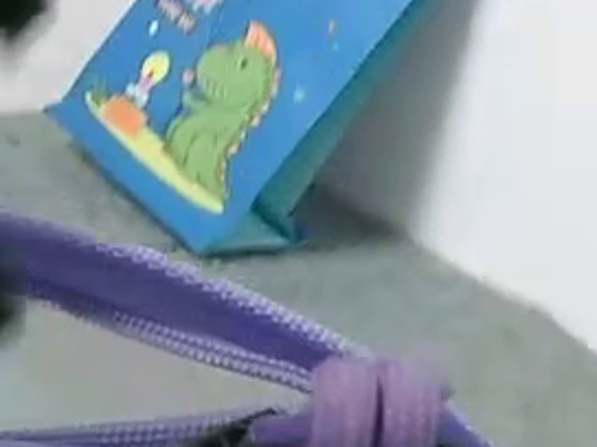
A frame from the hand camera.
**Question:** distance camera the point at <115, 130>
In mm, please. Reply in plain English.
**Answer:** From where the picture was taken, the point at <115, 130> is about 631 mm away.

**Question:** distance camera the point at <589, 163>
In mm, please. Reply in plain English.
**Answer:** From where the picture was taken, the point at <589, 163> is about 535 mm away.

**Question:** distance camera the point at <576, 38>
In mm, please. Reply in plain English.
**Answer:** From where the picture was taken, the point at <576, 38> is about 531 mm away.

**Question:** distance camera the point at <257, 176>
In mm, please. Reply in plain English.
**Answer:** From where the picture was taken, the point at <257, 176> is about 562 mm away.

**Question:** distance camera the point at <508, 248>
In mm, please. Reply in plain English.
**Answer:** From where the picture was taken, the point at <508, 248> is about 582 mm away.

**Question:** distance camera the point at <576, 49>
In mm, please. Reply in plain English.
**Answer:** From where the picture was taken, the point at <576, 49> is about 532 mm away.

